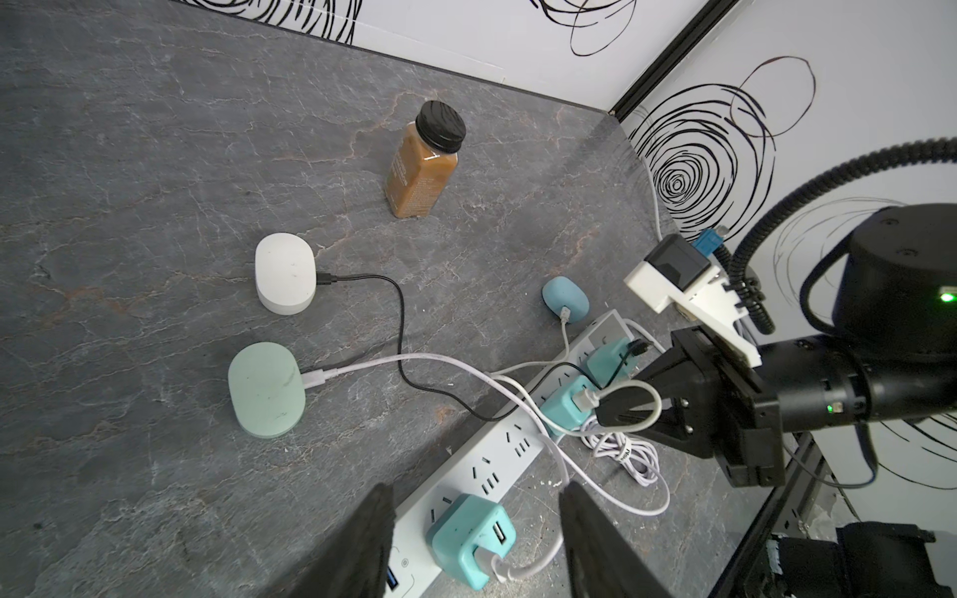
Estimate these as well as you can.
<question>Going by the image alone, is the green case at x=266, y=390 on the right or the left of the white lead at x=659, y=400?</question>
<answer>left</answer>
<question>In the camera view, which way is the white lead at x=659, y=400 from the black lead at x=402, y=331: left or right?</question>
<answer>right</answer>
